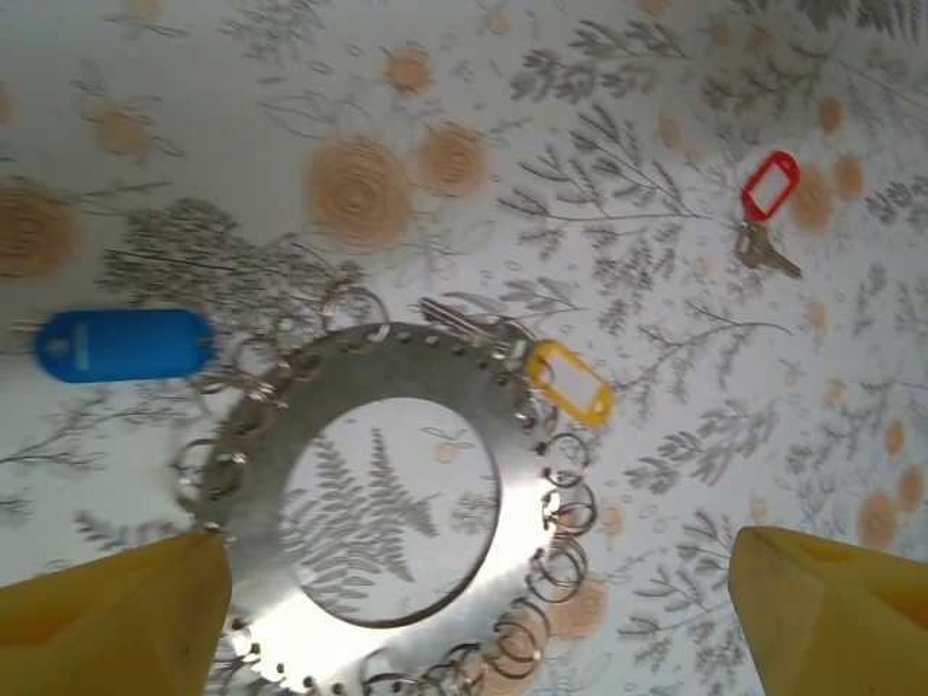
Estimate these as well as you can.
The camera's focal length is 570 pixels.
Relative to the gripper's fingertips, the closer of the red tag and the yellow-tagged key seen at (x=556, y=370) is the yellow-tagged key.
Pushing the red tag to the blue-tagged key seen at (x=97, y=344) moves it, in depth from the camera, closer
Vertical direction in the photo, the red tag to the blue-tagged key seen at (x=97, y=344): down.
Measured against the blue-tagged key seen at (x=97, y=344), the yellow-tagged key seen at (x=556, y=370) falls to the right in the image.
